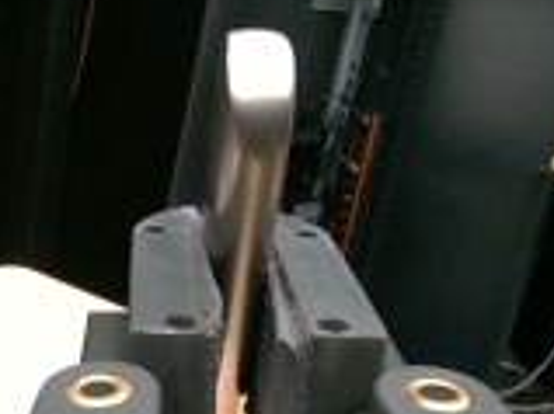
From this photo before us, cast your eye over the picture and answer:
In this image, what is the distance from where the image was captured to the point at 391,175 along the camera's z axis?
2.091 metres

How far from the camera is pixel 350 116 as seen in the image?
82.92 inches

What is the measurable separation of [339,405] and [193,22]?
1441 mm

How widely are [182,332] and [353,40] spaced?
2.051 meters

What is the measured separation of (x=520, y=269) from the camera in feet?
5.348

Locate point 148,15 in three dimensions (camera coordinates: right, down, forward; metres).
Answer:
(-0.256, -0.376, 1.489)

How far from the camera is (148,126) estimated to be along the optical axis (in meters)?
1.535

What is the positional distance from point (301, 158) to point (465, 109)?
416 millimetres

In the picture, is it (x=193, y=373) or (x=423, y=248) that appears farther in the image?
(x=423, y=248)

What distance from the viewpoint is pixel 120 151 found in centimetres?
156.2

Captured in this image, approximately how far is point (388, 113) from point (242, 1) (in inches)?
24.53

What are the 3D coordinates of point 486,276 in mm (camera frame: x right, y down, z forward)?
(445, 154, 1723)

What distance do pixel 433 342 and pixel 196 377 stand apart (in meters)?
1.855

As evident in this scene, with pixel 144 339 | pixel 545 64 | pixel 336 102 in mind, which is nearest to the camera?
pixel 144 339

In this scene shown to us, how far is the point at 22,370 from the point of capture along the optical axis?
53.3 cm

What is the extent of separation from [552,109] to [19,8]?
1079 millimetres

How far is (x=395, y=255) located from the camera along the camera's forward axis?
204.3 cm

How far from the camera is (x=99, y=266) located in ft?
5.352

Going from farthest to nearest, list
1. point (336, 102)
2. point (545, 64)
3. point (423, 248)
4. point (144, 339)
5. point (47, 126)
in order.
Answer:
point (336, 102) > point (423, 248) > point (545, 64) > point (47, 126) > point (144, 339)

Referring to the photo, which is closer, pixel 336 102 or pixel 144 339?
pixel 144 339

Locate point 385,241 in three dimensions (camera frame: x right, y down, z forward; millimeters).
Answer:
(280, 96, 2096)

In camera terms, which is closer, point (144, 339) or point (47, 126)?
point (144, 339)

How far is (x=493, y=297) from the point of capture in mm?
1693
